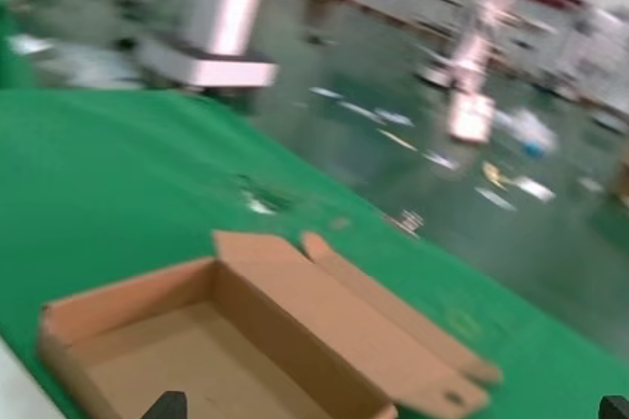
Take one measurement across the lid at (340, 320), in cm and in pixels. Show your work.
Real size ≈ 32.3 cm
Edge pixels: (223, 232), (465, 416)
Size in the image = √((465 − 223)² + (416 − 232)²) = 304 px
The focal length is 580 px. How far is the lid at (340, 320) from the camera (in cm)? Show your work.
Distance from the camera = focal length × real size / size in the image = 580 × 32.3 / 304 = 61.6 cm
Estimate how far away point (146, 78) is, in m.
3.384
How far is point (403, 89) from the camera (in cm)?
542.9
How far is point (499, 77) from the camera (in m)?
6.708
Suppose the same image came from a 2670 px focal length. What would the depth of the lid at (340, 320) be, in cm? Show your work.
Distance from the camera = focal length × real size / size in the image = 2670 × 32.3 / 304 = 283.7 cm
